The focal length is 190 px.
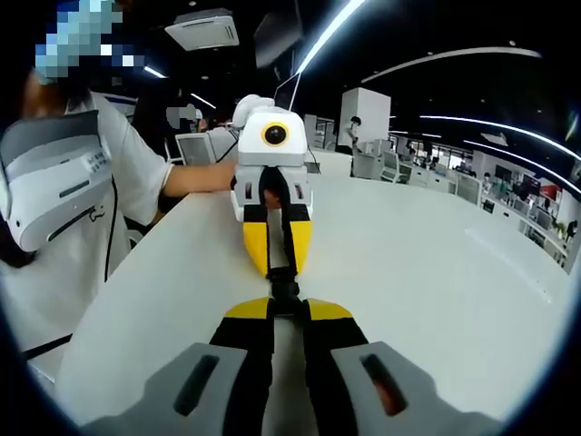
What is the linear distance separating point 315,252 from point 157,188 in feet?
1.158

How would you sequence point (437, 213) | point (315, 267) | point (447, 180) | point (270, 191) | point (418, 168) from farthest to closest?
1. point (418, 168)
2. point (447, 180)
3. point (437, 213)
4. point (270, 191)
5. point (315, 267)

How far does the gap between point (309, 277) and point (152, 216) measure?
14.64 inches

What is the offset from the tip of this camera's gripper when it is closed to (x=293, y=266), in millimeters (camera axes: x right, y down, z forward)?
(-8, -11, 42)

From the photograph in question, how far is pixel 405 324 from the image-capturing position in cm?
11.4

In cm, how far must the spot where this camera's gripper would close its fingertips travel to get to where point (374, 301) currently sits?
6.5

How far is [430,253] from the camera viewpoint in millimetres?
217

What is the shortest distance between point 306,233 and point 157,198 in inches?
13.72

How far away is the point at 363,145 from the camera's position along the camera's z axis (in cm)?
431.6

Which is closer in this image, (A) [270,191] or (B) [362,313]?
(B) [362,313]

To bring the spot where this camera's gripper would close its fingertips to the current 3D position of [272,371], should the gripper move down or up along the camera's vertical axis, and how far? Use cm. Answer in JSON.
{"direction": "down", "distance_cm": 3.3}

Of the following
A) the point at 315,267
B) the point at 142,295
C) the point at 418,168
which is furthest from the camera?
the point at 418,168

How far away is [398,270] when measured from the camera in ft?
0.602

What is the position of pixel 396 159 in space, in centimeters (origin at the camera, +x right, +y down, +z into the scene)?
(182.8, -99.6, 282.0)

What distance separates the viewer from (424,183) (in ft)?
7.522

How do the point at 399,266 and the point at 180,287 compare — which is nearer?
the point at 180,287

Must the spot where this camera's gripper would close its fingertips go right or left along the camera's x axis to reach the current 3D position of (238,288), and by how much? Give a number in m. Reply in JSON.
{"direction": "left", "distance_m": 0.054}

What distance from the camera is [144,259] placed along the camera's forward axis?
0.517ft

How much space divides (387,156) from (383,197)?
3.239 meters

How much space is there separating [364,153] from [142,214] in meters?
4.532

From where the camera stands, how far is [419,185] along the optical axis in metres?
2.382

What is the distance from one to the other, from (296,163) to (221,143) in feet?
3.692

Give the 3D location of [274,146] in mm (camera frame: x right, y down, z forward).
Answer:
(-17, -80, 205)

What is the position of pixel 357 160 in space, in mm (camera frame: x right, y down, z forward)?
(1683, -1427, 4435)

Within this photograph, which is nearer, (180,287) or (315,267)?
(180,287)

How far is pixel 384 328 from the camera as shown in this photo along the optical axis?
114 millimetres

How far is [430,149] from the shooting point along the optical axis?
4009 mm
